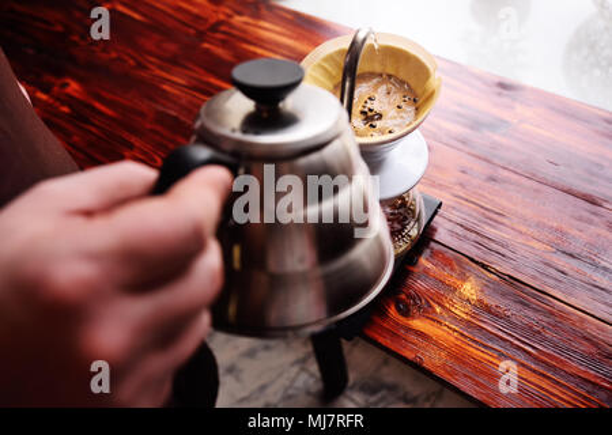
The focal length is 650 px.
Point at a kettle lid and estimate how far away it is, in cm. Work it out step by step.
Location: (269, 112)
Edge pixels: (199, 116), (343, 110)
Apparent span = sqrt((343 - 199)^2 + (116 - 110)^2) = 144 px
Actual span: about 8.9 cm
Distance from the camera = focal length * actual span / apparent span = 650 * 8.9 / 144 = 40.2 cm
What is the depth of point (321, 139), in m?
0.395
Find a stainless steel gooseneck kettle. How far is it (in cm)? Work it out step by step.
Location: (259, 216)
Edge pixels: (253, 61), (316, 331)
Apparent span = sqrt((316 - 253)^2 + (331 - 61)^2) = 277 px
Actual span: about 17.2 cm
Distance from the camera = focal length * actual span / apparent span = 650 * 17.2 / 277 = 40.4 cm
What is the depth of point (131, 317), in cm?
32.6
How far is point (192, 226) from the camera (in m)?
0.338
